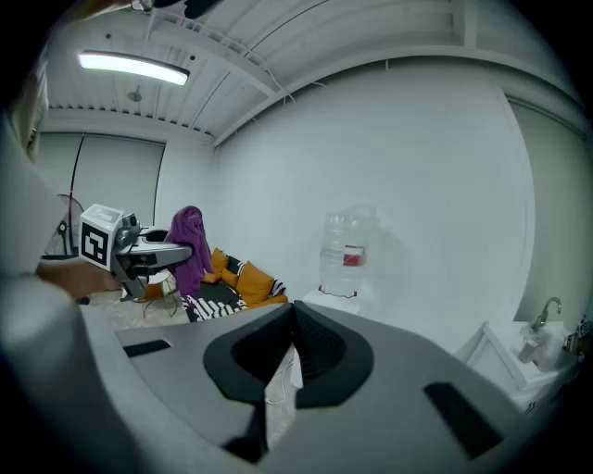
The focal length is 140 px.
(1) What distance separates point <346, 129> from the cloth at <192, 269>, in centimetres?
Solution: 133.5 centimetres
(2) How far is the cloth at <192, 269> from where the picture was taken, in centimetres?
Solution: 19.9 centimetres
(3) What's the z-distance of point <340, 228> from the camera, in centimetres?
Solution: 66.8 centimetres
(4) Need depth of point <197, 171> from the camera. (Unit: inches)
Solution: 92.4 inches
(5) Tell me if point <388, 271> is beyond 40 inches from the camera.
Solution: no
